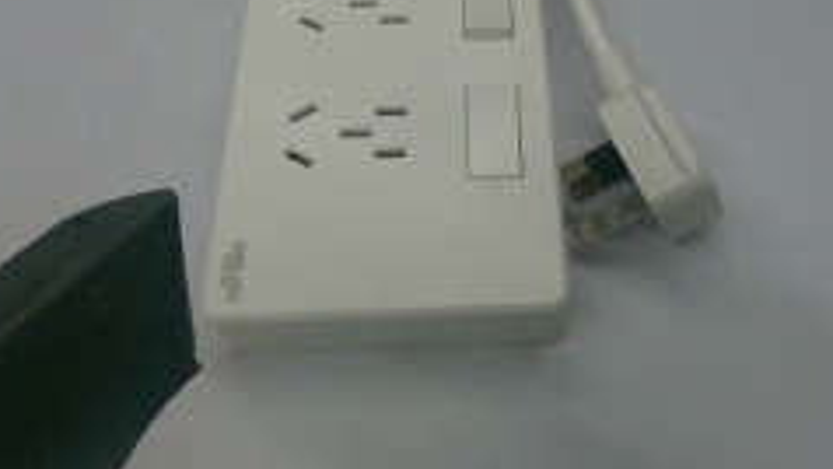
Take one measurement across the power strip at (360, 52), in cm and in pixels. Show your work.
Real size ≈ 8.3 cm
Edges: (243, 56), (544, 48)
Size in pixels = √((544 - 243)² + (56 - 48)²) = 301 px
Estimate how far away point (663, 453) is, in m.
0.181
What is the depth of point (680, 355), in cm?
19.3
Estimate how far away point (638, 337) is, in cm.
19.5
